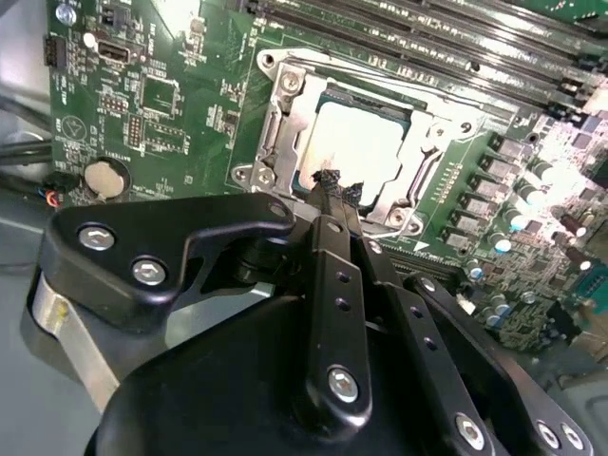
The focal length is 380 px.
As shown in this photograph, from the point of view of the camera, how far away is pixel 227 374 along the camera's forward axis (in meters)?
0.063

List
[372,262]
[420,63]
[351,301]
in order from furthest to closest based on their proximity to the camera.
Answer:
[420,63] → [372,262] → [351,301]

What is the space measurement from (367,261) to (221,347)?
58 millimetres

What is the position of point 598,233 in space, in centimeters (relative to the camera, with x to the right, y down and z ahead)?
(15.3, 0.4, 19.2)

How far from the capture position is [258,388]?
63 millimetres

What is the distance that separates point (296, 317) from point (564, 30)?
15.8cm

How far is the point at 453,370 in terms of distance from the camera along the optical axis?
0.078 m

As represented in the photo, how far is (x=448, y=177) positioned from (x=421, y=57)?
58mm

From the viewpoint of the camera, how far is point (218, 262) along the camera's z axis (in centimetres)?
10.8

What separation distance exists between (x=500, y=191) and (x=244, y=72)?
134 millimetres

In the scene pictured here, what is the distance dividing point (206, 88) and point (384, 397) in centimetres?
15.0

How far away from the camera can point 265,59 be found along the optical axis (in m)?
0.164

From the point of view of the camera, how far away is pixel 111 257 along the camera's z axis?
69 millimetres

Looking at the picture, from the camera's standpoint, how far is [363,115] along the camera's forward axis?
16.4 centimetres

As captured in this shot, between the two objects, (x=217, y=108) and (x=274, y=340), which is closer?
(x=274, y=340)

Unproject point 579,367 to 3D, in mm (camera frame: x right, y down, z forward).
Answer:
(151, 77, 203)

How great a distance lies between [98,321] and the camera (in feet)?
0.223

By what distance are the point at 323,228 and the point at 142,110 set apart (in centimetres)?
11.7

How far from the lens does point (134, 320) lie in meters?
0.068

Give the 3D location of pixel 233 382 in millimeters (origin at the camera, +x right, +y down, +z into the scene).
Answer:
(-11, 26, 62)

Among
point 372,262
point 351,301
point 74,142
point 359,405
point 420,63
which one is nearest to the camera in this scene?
point 359,405

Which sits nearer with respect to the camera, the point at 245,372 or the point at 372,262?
the point at 245,372

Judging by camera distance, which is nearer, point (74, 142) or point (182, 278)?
point (182, 278)
